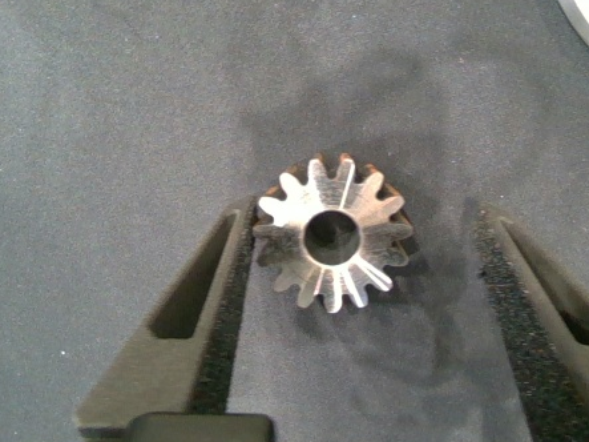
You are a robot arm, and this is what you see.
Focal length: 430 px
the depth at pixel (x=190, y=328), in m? 0.085
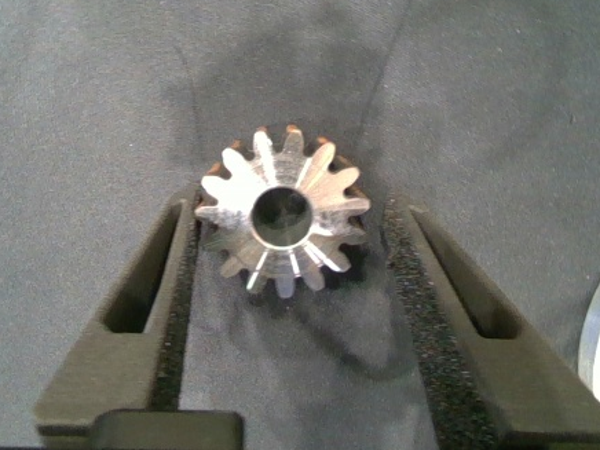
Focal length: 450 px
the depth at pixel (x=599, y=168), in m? 0.138
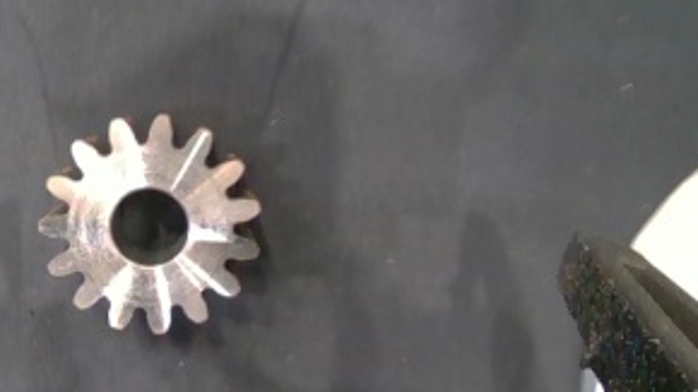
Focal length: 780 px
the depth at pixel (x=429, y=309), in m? 0.184
